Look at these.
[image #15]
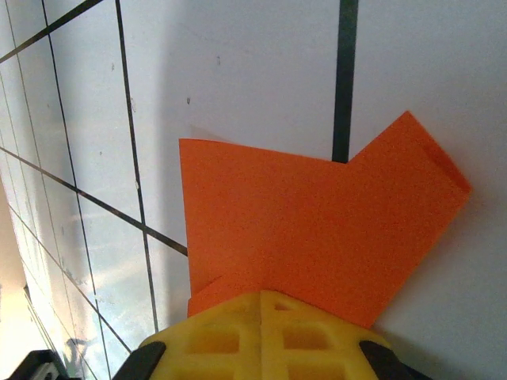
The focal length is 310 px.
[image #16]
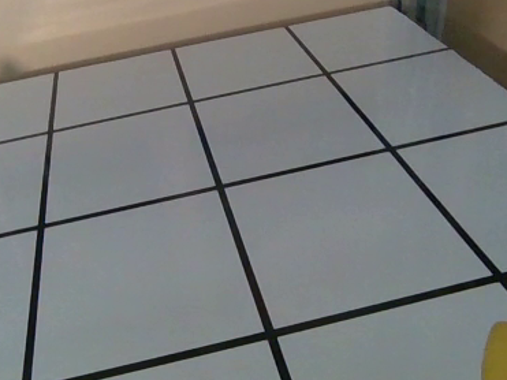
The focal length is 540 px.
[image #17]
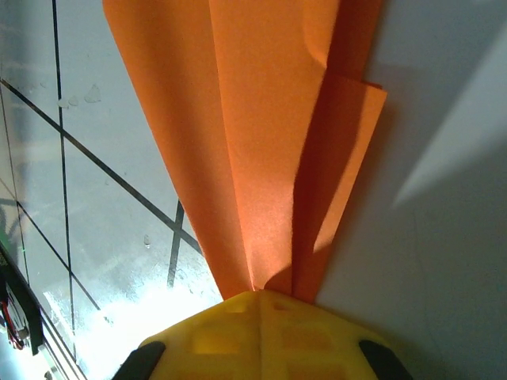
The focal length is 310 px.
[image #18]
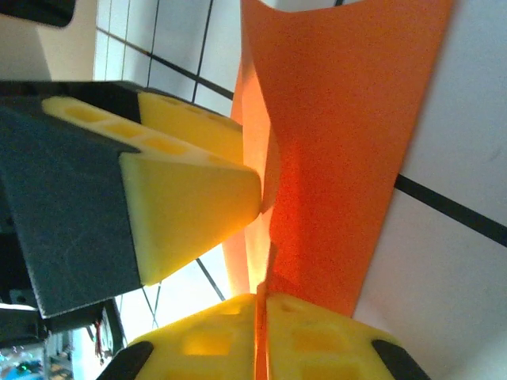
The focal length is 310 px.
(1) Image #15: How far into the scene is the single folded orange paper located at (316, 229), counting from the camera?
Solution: Roughly 0.073 metres.
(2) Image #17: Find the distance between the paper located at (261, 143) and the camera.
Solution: Roughly 0.075 metres from the viewpoint.
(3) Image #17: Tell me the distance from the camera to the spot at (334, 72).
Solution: Maybe 0.062 metres.
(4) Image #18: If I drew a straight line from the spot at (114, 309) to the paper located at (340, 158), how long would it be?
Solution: About 0.393 metres apart.
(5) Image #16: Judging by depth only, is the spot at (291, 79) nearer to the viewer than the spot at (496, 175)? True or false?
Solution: False.
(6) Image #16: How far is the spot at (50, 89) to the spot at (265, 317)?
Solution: It's about 0.280 metres.
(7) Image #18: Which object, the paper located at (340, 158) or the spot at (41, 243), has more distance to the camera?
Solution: The farther one is the paper located at (340, 158).
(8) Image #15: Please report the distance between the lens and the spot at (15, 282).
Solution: Estimated at 0.615 metres.
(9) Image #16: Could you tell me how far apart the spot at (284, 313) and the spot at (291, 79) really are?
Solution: Roughly 0.207 metres in a straight line.
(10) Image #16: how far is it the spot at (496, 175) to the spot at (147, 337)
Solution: Roughly 0.195 metres.
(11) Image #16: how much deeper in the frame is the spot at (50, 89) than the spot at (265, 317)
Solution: Close to 0.181 metres.
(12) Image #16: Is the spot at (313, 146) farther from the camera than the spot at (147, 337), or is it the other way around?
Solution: The spot at (313, 146) is deeper.
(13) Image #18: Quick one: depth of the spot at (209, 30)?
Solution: Close to 0.178 metres.
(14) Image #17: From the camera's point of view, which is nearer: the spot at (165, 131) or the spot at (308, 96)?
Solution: Should be the spot at (308, 96).
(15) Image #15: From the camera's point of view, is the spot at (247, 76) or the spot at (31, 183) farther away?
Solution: The spot at (31, 183) is the farther one.
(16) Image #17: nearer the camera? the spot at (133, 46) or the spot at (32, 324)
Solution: It's the spot at (133, 46).
